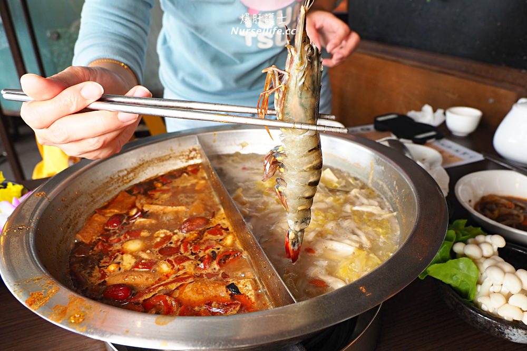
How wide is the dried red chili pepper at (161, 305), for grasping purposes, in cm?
1.9 centimeters
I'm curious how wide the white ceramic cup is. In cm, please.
6.3 centimeters
